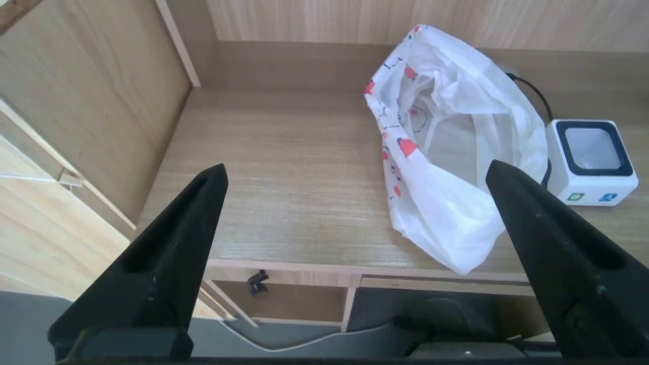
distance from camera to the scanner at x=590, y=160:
45.2cm
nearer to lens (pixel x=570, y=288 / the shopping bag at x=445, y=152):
Pixel x=570, y=288
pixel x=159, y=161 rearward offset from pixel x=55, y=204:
12.3cm
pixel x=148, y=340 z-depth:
6.5cm
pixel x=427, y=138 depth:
54.1cm
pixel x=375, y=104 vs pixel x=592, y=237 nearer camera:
Pixel x=592, y=237
